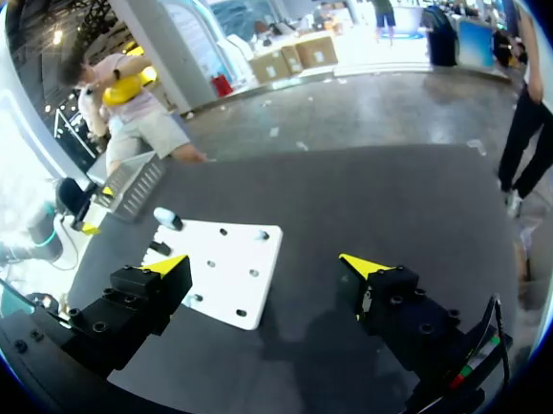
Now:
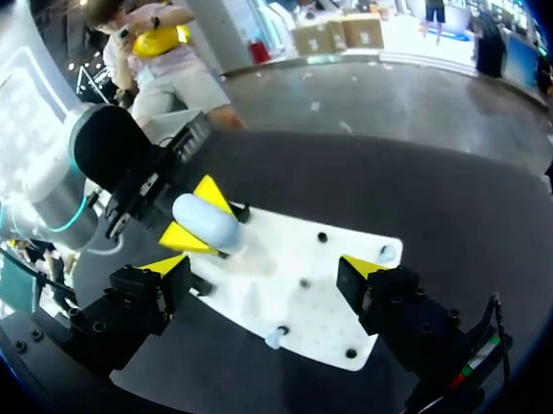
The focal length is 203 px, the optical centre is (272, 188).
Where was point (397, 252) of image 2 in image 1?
[278, 236]
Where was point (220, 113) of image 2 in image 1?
[181, 151]
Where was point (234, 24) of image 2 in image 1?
[196, 61]
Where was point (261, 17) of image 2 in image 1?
[221, 51]
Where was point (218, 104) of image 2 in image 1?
[179, 143]
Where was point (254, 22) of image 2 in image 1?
[215, 56]
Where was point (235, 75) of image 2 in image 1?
[201, 111]
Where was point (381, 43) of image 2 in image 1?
[335, 59]
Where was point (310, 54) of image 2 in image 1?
[269, 81]
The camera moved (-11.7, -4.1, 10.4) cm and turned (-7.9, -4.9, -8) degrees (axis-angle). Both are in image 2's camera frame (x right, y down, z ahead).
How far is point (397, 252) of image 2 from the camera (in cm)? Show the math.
Match in image 1: (278, 236)
Lens distortion: too large to triangulate
Estimated depth: about 19.1 cm
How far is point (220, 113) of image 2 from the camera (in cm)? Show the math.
Match in image 1: (181, 151)
Lens distortion: too large to triangulate
Estimated depth: about 97.0 cm
